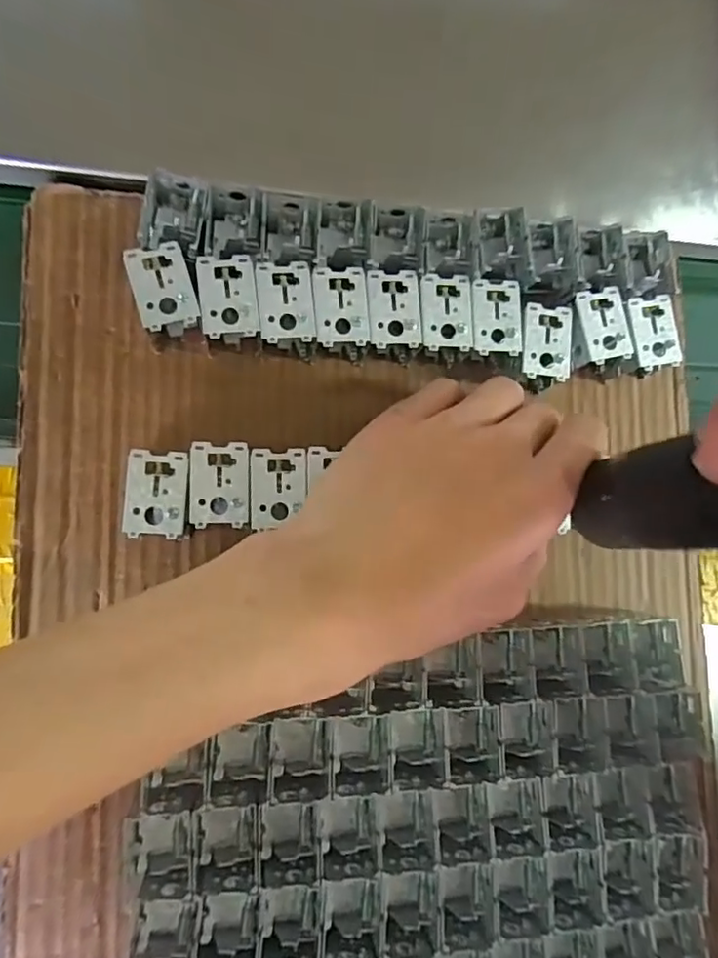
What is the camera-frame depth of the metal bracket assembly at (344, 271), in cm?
25.5
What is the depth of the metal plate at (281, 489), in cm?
22.9
